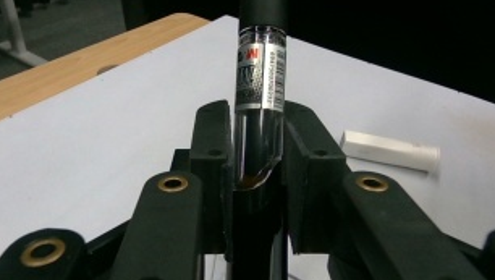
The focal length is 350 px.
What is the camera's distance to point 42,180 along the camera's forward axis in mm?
271

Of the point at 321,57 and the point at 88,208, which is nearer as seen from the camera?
the point at 88,208

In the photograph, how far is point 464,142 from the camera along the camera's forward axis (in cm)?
39.9

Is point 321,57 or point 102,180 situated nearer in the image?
point 102,180

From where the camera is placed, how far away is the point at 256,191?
82 millimetres

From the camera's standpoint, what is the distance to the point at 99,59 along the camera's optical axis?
0.47 metres

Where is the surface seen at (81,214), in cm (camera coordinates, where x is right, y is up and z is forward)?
(-12.3, -5.5, 25.2)

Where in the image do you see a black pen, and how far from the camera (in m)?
[259, 74], 0.078 m

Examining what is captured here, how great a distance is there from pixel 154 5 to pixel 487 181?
134.0 centimetres

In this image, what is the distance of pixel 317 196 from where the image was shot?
0.07m

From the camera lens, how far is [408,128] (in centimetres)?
40.7

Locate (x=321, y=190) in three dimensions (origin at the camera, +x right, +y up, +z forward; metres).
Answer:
(0.015, -0.010, 0.074)

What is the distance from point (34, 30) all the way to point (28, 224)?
2008 millimetres

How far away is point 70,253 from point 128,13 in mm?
1661

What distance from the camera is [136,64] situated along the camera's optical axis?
43.5cm

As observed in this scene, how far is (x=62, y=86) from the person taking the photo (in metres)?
0.41

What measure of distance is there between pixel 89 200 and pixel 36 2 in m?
2.27
